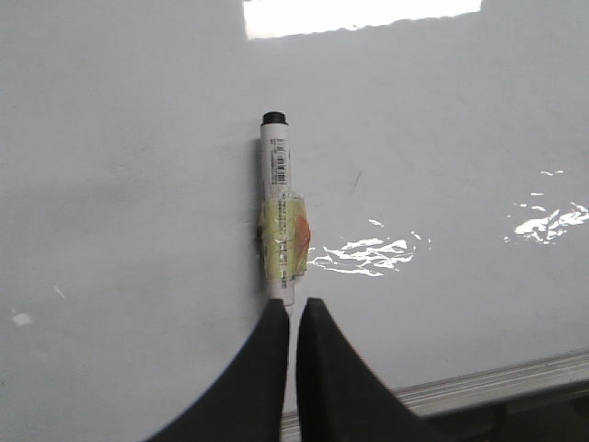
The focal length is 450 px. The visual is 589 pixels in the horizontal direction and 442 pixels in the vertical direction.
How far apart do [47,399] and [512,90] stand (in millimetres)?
340

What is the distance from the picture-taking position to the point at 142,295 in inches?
10.40

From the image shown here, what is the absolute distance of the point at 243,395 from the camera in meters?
0.072

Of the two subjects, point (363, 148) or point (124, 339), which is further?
point (363, 148)

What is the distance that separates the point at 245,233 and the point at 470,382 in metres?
0.173

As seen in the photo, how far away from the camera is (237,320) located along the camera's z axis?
0.273 meters

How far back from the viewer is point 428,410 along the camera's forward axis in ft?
0.921

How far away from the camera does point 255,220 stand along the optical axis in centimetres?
27.8

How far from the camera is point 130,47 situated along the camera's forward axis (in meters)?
0.269

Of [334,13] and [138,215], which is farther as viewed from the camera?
[334,13]

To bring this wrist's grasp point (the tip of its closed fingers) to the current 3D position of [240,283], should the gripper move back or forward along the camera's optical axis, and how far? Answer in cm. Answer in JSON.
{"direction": "forward", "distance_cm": 15.8}

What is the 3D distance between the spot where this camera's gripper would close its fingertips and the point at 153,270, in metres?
0.171

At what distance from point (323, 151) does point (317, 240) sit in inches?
2.21

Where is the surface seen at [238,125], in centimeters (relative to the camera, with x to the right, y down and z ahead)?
(-3.4, -4.7, 27.7)

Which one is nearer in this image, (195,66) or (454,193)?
(195,66)

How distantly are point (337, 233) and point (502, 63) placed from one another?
0.522 ft

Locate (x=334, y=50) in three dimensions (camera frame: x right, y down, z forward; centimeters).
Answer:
(2.5, -9.6, 28.8)

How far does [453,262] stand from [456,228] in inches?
0.88

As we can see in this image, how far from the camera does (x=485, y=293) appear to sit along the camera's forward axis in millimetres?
302

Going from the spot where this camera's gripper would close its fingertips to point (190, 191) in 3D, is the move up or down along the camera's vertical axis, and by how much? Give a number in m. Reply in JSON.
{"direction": "up", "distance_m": 0.040}

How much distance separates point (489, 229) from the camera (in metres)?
0.306

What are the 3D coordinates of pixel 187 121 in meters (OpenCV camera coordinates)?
(-0.064, -0.049, 0.272)

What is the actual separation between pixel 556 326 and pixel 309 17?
26.2 centimetres

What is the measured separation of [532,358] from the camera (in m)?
0.305

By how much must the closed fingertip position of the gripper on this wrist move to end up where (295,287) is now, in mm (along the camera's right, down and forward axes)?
(1, 20, 165)
